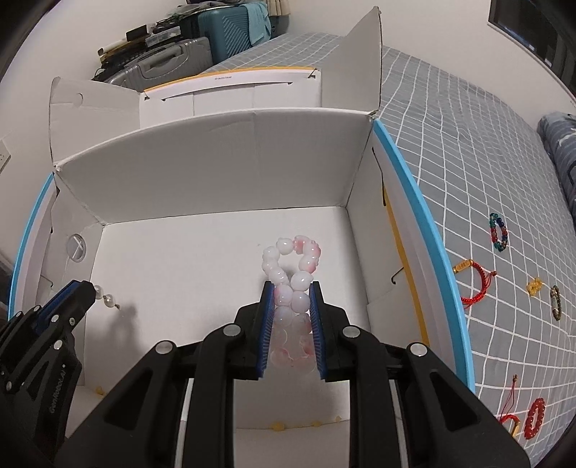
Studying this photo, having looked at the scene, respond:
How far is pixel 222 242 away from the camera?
0.221 meters

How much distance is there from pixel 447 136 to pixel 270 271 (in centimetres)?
52.8

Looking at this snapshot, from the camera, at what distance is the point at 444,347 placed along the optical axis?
0.081 meters

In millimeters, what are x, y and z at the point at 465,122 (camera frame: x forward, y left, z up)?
(466, -531, 346)

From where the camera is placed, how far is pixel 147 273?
0.199 m

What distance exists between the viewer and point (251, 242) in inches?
8.76

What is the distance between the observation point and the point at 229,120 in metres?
0.145

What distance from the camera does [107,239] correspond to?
0.705 ft

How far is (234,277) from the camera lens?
0.204m

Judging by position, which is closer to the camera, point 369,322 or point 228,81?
point 369,322

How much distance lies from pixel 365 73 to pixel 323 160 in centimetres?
9.6

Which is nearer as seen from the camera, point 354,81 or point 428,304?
point 428,304

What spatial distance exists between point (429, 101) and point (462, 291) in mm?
625

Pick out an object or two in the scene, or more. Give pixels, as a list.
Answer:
- red bracelet (535, 418)
- pink bracelet (292, 266)
- bed (486, 162)

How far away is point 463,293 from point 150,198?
0.366 metres

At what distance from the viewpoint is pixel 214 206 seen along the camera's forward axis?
0.750 ft

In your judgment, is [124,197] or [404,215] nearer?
[404,215]

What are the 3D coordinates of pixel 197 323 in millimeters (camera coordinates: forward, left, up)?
(179, 89, -83)
